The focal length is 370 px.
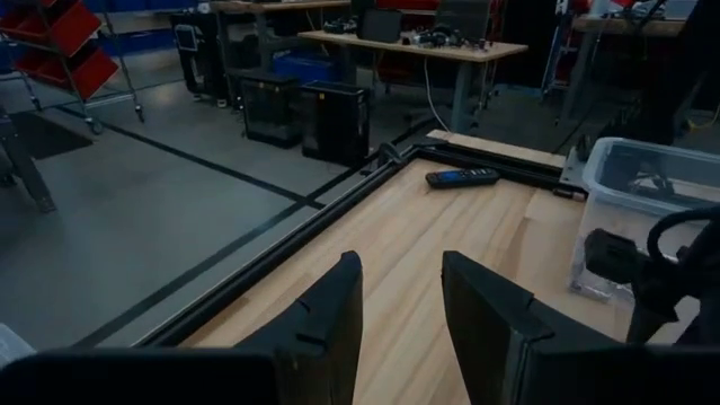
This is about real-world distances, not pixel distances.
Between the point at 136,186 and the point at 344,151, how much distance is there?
1430 millimetres

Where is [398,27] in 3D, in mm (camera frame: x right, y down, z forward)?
(287, -1307, 2732)

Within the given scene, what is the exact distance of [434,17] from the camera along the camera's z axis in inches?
128.47

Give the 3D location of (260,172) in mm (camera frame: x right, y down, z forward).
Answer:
(-713, -218, 2632)

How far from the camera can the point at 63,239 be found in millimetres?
1950

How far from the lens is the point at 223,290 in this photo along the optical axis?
1.418 feet

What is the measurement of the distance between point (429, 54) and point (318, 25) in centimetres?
153.9

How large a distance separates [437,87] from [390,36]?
2.195 feet

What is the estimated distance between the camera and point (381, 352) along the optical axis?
0.38m

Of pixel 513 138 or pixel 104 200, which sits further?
pixel 513 138

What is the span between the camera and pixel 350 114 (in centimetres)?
252.1

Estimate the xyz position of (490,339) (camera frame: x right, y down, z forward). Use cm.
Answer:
(2.6, 2.7, 7.1)

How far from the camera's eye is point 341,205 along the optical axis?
23.70 inches

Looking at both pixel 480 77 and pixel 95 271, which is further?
pixel 480 77

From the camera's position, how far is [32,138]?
10.245ft

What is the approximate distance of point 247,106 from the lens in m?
3.08

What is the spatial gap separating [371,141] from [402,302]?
8.831 feet

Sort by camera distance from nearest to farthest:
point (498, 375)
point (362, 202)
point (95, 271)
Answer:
point (498, 375) < point (362, 202) < point (95, 271)

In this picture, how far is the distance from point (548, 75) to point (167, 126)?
144.98 inches

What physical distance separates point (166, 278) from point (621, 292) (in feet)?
5.80

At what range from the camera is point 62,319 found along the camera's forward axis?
58.57 inches

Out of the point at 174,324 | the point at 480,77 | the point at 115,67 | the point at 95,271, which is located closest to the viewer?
the point at 174,324
